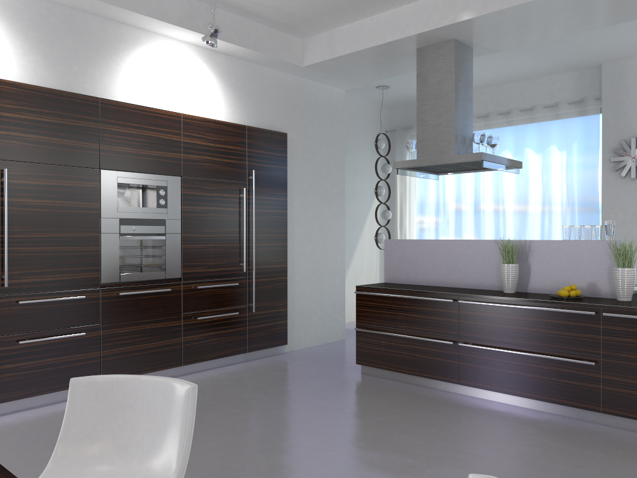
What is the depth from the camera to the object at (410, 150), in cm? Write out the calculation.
Opposite edges: (410, 140), (410, 159)
Actual size parallel to the image plane ≈ 20.4 cm
Size in pixels = 159 - 140 = 19 px
Focal length ≈ 550 px
Depth = focal length * actual size / size in pixels = 550 * 20.4 / 19 = 590.5 cm
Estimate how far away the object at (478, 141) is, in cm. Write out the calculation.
Opposite edges: (480, 132), (478, 152)
Actual size parallel to the image plane ≈ 19.0 cm
Size in pixels = sqrt((480 - 478)^2 + (152 - 132)^2) = 20 px
Depth = focal length * actual size / size in pixels = 550 * 19.0 / 20 = 522.5 cm
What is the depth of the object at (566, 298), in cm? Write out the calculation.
Opposite edges: (549, 295), (585, 297)
Actual size parallel to the image plane ≈ 28.2 cm
Size in pixels = sqrt((585 - 549)^2 + (297 - 295)^2) = 36 px
Depth = focal length * actual size / size in pixels = 550 * 28.2 / 36 = 430.8 cm
